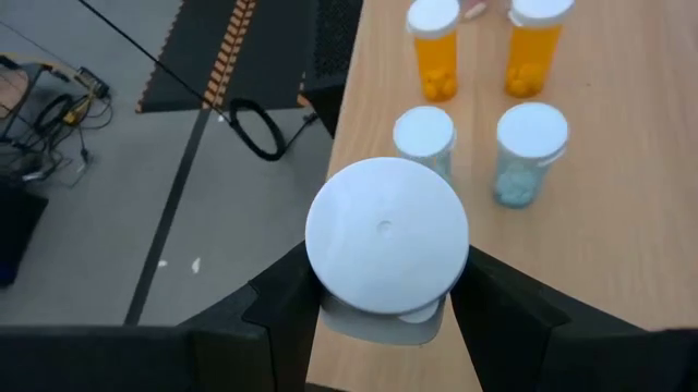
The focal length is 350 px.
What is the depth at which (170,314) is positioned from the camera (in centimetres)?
135.0

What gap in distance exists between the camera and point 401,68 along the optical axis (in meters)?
0.25

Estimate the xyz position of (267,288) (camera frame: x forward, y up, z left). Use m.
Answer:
(0.075, -0.019, 0.018)

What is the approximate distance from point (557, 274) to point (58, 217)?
7.289 feet

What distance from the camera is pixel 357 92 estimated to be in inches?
9.79

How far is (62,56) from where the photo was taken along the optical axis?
231.2 centimetres

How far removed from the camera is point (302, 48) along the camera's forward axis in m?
1.70

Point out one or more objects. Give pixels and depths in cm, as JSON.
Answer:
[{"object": "white-capped bottle", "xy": [386, 235], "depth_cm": 8.1}, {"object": "white cap", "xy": [326, 285], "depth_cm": 7.9}]

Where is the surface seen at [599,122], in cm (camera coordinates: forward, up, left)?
(19.2, 4.2, -13.6)

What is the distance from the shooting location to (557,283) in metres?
0.17

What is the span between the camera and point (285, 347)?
0.225 ft

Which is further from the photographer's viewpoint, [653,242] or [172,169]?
[172,169]

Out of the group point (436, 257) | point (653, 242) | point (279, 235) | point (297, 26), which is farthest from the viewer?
point (297, 26)

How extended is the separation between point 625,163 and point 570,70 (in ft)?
0.22

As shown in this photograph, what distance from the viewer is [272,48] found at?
5.790ft

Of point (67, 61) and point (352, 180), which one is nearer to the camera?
point (352, 180)

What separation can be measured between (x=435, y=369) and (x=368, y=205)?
0.12 metres

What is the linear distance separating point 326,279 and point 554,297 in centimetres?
4.6
